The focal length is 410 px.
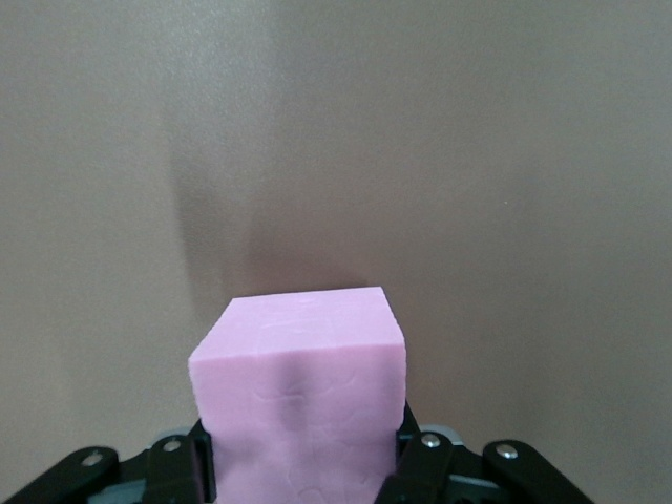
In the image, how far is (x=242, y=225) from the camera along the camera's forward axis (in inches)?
6.53

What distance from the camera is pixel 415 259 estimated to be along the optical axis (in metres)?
0.173

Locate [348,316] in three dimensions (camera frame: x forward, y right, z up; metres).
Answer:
(0.136, 0.003, -0.021)

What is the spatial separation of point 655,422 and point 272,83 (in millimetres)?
237

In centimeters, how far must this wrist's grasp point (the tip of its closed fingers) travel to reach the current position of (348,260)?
5.9

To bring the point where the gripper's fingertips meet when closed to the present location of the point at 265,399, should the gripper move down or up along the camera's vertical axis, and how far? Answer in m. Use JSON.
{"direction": "up", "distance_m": 0.019}

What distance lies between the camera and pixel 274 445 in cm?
11.6

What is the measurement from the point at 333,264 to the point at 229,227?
4.5 cm

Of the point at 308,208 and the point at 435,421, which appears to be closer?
the point at 308,208

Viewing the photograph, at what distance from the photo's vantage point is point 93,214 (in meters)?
0.162

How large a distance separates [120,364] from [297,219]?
99 millimetres

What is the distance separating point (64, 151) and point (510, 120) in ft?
0.578

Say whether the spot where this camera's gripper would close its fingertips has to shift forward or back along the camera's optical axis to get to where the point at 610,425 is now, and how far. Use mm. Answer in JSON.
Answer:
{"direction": "forward", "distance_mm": 33}

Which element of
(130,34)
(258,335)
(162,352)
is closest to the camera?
(258,335)

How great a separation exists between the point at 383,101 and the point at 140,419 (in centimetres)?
17.2

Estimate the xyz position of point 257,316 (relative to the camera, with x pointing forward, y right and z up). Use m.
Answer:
(0.141, -0.028, -0.022)

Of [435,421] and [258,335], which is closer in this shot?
[258,335]

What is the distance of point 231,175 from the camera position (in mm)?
162

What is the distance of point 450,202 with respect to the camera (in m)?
0.168

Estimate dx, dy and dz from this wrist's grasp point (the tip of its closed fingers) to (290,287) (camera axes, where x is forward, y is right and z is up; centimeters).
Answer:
(0.9, -1.0, 4.6)

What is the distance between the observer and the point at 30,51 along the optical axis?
0.486 ft

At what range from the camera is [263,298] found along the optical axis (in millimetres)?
162

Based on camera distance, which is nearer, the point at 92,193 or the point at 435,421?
the point at 92,193

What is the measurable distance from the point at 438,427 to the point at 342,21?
16.8 cm

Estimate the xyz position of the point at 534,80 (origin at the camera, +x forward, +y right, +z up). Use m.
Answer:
(0.159, 0.078, 0.068)

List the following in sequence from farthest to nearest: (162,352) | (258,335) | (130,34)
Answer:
(162,352) > (130,34) > (258,335)

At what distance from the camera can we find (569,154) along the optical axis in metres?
0.166
